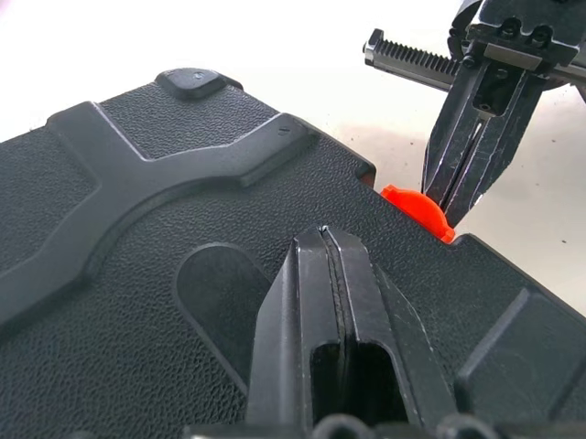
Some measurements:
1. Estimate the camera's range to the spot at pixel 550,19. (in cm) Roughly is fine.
12
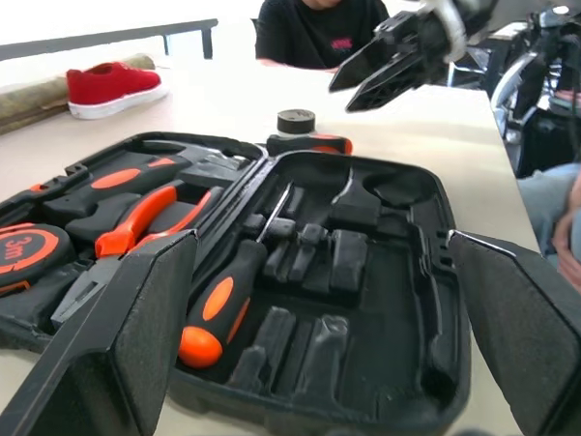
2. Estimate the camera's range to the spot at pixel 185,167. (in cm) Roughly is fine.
33
